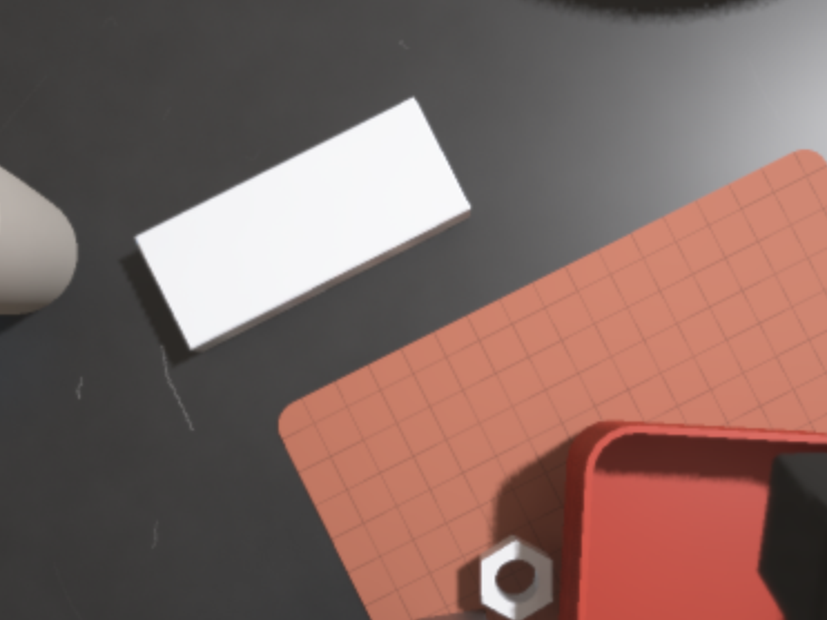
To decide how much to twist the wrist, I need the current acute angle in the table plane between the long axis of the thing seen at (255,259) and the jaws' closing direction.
25°
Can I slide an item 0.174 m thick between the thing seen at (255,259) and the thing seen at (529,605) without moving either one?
Nope
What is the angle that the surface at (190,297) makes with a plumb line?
90°
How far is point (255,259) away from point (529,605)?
0.162 m
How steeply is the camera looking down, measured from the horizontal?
84°
